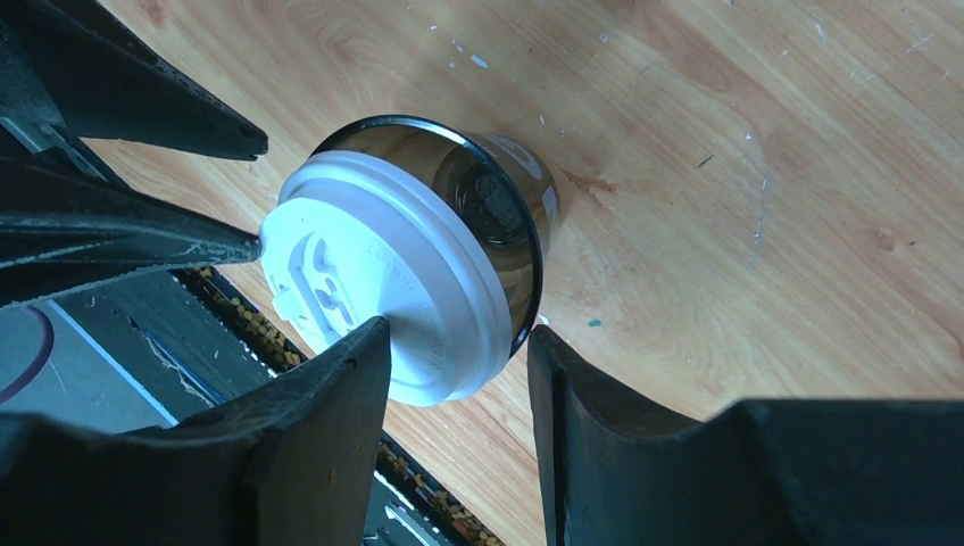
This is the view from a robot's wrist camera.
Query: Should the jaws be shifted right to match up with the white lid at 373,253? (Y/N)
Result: N.
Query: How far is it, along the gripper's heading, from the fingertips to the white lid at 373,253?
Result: Around 5mm.
